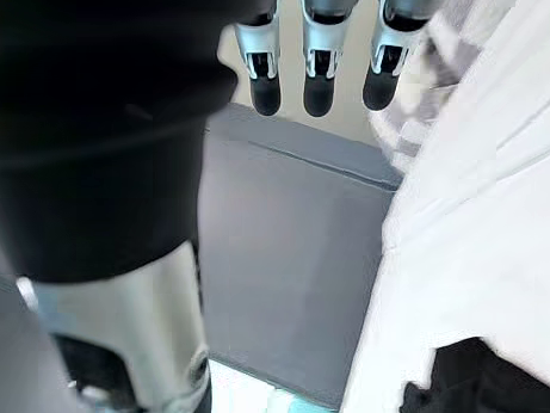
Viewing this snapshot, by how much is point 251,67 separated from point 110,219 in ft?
0.390

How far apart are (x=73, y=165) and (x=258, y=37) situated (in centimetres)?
10.6

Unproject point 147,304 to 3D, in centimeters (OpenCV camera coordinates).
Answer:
(-2.4, 1.9, 7.2)

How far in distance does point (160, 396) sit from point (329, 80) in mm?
145

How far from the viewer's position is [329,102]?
18.6 cm

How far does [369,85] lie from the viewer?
0.556 feet

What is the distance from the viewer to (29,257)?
0.204ft

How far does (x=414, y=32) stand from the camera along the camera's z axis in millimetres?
129

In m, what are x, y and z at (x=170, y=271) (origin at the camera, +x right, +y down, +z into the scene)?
(-0.020, 0.013, 0.072)

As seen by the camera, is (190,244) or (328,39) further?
(328,39)

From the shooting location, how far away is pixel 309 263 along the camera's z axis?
135.8 centimetres

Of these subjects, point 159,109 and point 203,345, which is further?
point 203,345

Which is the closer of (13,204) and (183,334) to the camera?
(13,204)

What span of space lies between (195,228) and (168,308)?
0.66 inches

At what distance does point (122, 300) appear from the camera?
6.9 cm

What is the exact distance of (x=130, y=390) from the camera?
0.078m

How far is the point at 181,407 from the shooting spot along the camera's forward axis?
86mm

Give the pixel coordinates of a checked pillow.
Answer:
[459, 47]
